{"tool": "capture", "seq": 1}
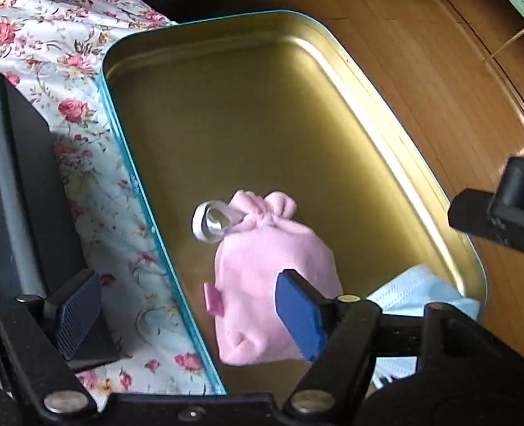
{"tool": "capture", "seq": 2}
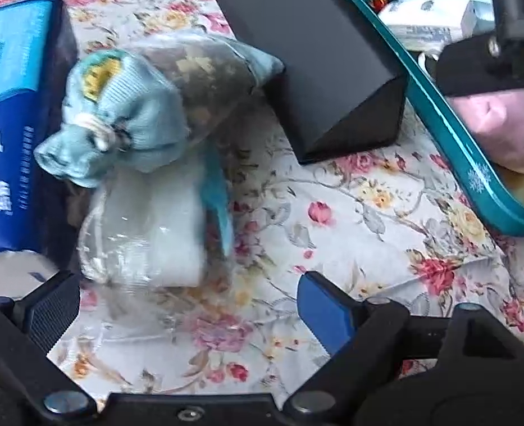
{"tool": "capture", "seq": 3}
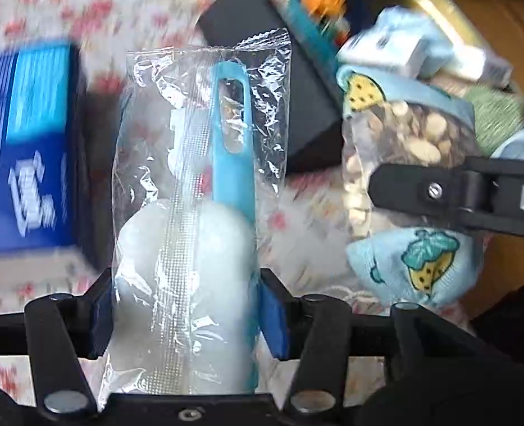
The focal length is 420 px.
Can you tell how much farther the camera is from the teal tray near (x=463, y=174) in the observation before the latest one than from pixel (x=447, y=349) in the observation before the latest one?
15.6 cm.
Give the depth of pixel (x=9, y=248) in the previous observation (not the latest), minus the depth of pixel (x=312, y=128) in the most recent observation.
-12.4 cm.
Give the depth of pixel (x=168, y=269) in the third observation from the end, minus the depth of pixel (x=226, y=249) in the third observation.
9.6 cm.
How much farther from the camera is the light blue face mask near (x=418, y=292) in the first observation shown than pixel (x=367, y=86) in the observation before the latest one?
5.9 cm.
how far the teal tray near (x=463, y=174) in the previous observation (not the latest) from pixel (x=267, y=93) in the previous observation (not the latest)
12.6 cm.
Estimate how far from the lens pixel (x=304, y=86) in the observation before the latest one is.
20.1 cm.
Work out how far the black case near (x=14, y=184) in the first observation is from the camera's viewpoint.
16.1 cm.
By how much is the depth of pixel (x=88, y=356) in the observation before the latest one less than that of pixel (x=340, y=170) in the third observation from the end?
14.6 cm.
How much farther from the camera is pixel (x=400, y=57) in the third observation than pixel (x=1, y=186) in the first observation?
15.3 cm.
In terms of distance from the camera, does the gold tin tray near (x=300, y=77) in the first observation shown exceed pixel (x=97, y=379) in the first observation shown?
Yes.
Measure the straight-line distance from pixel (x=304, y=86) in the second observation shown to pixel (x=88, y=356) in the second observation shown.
16.0 cm.
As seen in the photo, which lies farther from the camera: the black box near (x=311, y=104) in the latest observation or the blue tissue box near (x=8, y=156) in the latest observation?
The black box.
